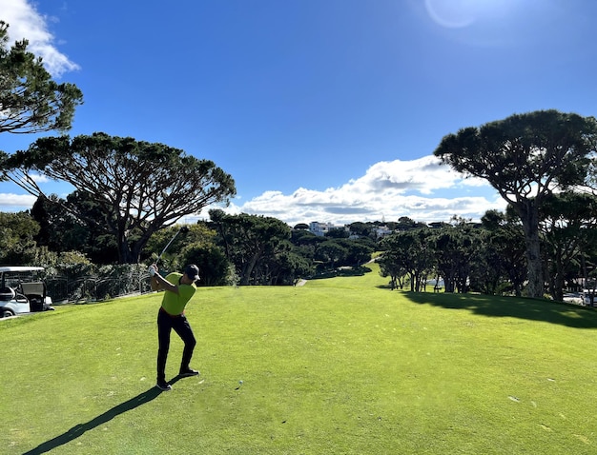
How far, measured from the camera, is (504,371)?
670 centimetres

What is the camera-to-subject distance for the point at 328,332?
9.62 meters

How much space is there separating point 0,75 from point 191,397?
18030 mm

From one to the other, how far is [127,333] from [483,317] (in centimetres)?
1096

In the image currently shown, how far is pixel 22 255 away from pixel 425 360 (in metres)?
38.9

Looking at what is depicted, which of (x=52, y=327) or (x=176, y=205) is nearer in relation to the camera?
(x=52, y=327)

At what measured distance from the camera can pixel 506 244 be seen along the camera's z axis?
39688mm

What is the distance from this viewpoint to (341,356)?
25.1 ft

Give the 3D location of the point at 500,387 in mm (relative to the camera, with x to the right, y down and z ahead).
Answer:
(3322, 2647, 5918)

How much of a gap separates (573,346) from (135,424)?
9638 millimetres

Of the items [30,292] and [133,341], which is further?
[30,292]

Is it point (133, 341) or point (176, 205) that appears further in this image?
point (176, 205)

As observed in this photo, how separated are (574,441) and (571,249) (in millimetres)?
35581

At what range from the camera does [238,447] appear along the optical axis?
4.23 meters

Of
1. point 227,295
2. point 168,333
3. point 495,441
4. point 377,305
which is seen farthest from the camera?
point 227,295

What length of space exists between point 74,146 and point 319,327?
2990 cm

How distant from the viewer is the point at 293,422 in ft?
15.9

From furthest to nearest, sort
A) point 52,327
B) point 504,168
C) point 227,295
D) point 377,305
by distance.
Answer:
point 504,168, point 227,295, point 377,305, point 52,327

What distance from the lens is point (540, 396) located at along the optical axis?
5.62 m

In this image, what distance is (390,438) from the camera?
444cm

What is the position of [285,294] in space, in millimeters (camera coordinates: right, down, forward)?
(-592, 3090, 16516)

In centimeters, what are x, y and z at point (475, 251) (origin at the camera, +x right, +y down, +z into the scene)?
(2240, 308, 4550)

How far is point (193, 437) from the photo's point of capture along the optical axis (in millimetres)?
4461
